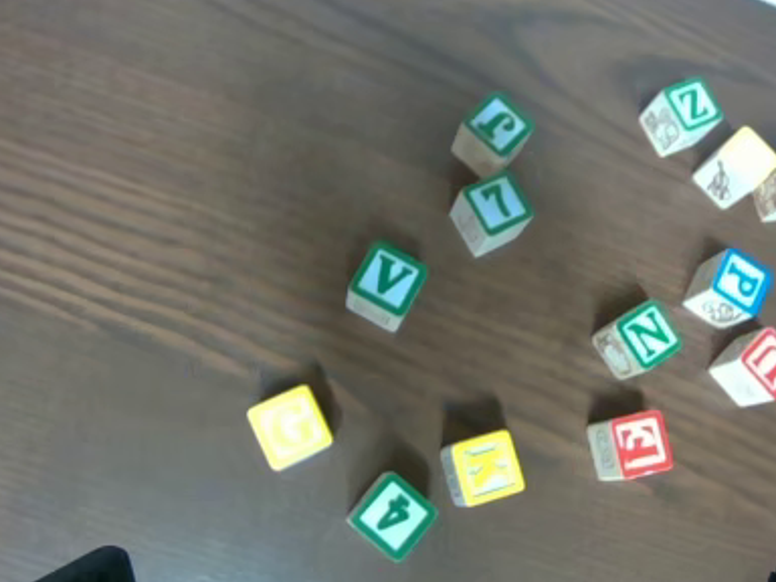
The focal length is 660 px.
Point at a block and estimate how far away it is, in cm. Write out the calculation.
Location: (740, 162)
Endpoints: (718, 150), (754, 186)
Span in the image = sqrt((754 - 718)^2 + (186 - 150)^2) = 51 px
Real span: about 2.9 cm
Distance = focal length * real span / span in the image = 660 * 2.9 / 51 = 37.5 cm
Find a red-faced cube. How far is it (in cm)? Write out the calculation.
Location: (629, 437)
Endpoints: (592, 456), (664, 438)
Span in the image = sqrt((664 - 592)^2 + (456 - 438)^2) = 74 px
Real span: about 3.8 cm
Distance = focal length * real span / span in the image = 660 * 3.8 / 74 = 33.9 cm
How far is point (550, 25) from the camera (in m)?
0.410
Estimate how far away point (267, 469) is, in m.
0.323
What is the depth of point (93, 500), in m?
0.305
